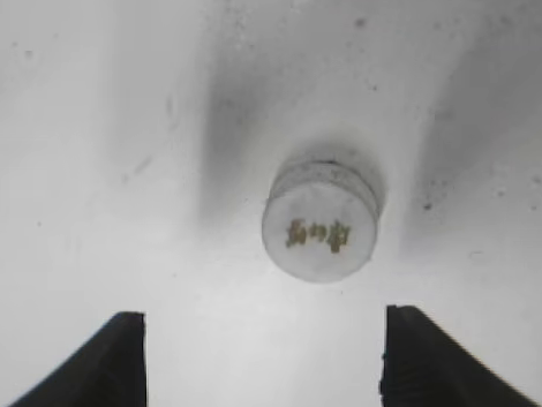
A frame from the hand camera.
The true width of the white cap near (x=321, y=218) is 0.027 meters.
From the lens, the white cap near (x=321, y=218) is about 0.133 meters away.
